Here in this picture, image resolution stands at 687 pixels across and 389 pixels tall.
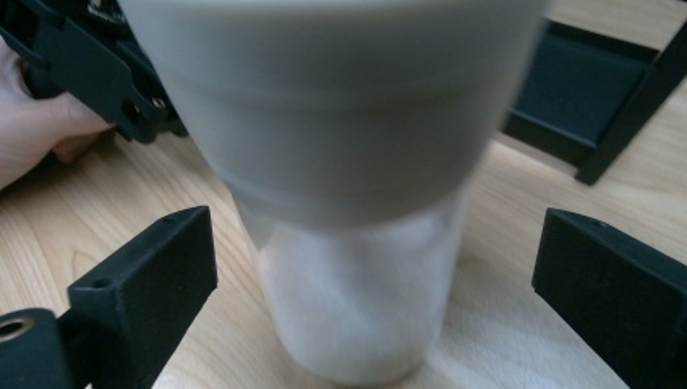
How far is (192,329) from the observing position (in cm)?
12.8

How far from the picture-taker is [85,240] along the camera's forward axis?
0.154m

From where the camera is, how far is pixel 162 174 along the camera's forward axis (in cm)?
17.5

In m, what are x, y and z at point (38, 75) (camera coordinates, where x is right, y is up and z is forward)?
(-0.124, 0.049, 0.142)

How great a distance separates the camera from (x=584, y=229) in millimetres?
74

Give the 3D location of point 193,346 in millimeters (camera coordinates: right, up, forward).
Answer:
(-53, -54, 125)

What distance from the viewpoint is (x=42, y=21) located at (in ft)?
0.405

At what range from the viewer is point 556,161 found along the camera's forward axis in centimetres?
16.7

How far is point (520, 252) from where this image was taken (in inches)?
5.52

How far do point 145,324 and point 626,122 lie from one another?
0.185 meters

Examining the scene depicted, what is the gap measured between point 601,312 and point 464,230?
7.8cm

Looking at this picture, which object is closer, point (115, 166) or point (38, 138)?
point (38, 138)

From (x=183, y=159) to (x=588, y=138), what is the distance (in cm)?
19.5

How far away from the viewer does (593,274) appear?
0.072 metres

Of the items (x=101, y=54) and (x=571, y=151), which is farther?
(x=571, y=151)

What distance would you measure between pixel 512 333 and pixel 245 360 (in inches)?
3.69

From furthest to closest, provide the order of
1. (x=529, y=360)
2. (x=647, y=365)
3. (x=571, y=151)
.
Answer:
1. (x=571, y=151)
2. (x=529, y=360)
3. (x=647, y=365)

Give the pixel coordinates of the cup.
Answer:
(349, 201)
